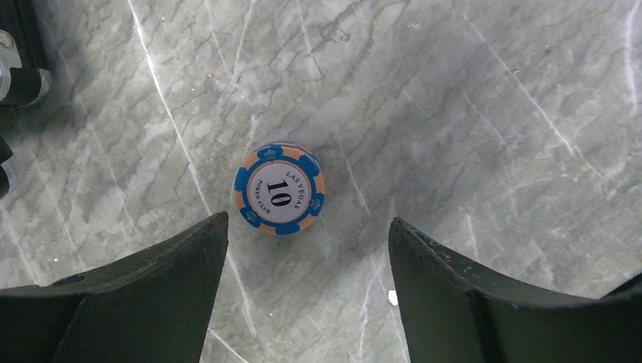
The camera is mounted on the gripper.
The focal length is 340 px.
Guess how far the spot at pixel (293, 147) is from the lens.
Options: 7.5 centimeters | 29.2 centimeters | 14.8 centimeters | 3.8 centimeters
14.8 centimeters
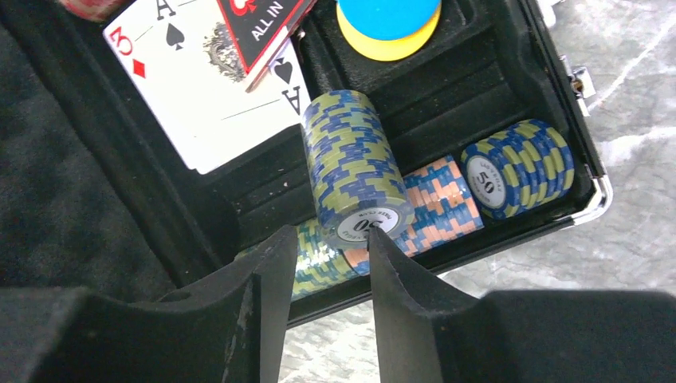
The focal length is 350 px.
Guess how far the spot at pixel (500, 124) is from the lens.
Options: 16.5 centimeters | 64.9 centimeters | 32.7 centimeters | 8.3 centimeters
16.5 centimeters
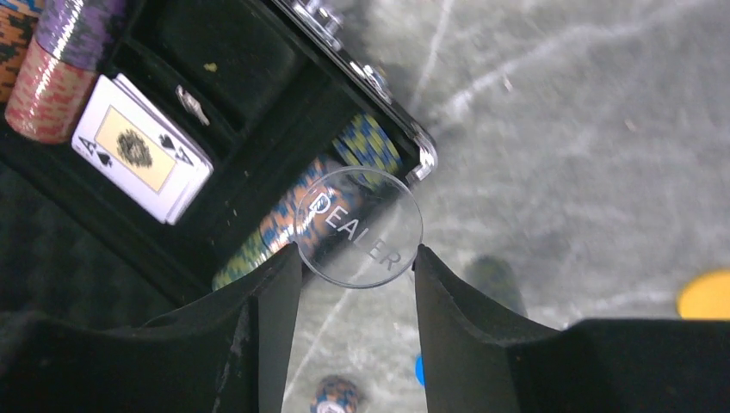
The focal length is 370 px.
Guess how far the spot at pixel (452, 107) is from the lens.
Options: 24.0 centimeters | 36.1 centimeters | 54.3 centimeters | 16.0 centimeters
24.0 centimeters
